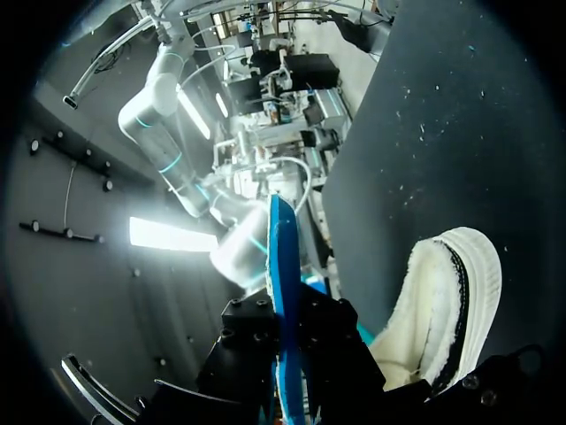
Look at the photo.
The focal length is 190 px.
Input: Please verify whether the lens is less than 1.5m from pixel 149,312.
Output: nope
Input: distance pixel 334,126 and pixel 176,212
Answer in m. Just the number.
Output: 3.14
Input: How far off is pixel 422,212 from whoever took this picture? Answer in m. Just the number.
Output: 0.16
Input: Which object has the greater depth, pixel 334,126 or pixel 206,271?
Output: pixel 206,271
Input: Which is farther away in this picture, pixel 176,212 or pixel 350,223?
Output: pixel 176,212
